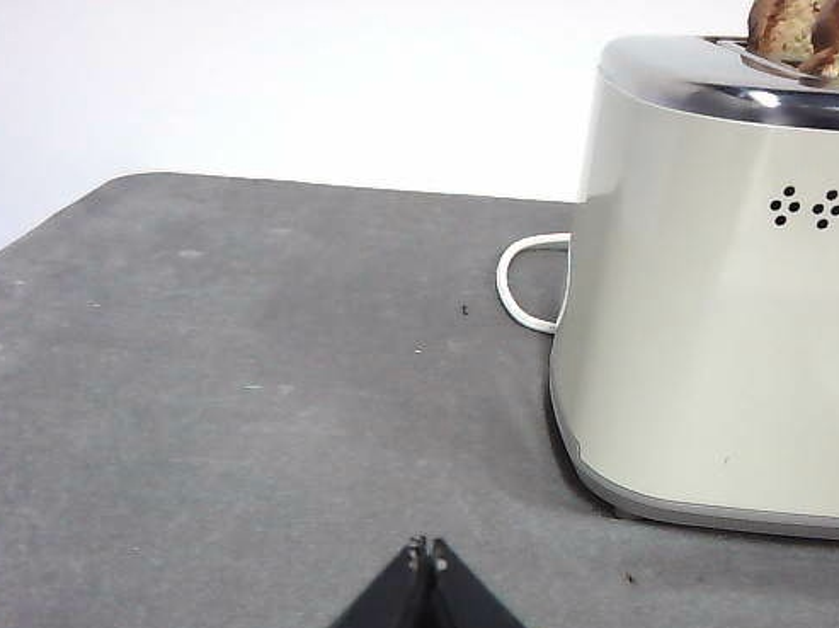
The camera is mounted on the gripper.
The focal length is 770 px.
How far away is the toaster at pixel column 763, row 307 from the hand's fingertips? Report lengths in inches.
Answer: About 7.4 in.
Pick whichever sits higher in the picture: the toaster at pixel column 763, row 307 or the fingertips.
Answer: The toaster at pixel column 763, row 307.
